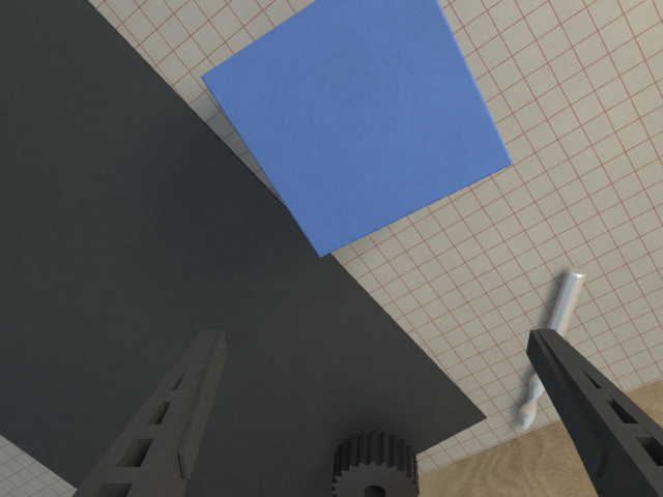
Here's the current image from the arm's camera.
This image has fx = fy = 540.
How much larger is the depth of the gear at (x=375, y=467) than that of the point at (x=136, y=126) (metres)?
0.042 metres
which one closer to camera, the point at (x=544, y=464) or the point at (x=288, y=169)?
the point at (x=288, y=169)
Tell me the distance from the camera to the block at (x=359, y=114). In metres, please.
0.132 metres
Figure out the depth difference between the point at (x=87, y=275) and the closer point at (x=160, y=3)
In metres, please.
0.051 metres
Are the camera and the point at (x=645, y=80) less than 0.27 metres apart? Yes or no?
yes
If I'm looking through this camera, how far away is the point at (x=271, y=256) (metres)?
0.217 metres
So how far is the gear at (x=375, y=467) from the block at (x=359, y=114) (metres)?
0.170 metres
